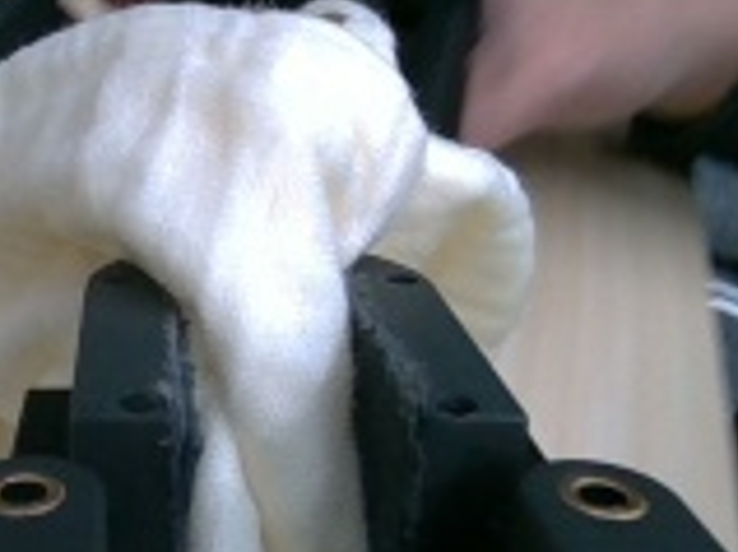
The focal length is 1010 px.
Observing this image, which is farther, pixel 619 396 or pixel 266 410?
pixel 619 396

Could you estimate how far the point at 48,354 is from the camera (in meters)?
0.118

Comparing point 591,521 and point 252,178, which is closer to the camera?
point 591,521

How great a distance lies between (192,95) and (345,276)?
26 millimetres

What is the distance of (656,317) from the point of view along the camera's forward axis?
31.6 centimetres

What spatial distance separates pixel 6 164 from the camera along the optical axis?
0.113 meters

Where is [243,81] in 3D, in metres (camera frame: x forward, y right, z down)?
(0.106, -0.013, -0.021)

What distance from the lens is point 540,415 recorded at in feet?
0.898

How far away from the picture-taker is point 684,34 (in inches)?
11.31

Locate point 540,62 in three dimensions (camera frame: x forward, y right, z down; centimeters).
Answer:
(26.4, 4.1, -5.3)

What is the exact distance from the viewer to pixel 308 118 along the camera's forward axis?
0.345 ft

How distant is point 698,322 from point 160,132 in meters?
0.249

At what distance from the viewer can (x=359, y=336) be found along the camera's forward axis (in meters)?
0.094

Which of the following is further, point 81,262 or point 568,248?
point 568,248

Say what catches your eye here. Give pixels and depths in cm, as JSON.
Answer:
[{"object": "ribbed cloth", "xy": [201, 183], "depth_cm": 10.0}]

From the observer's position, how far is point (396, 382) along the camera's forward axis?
8.4 cm
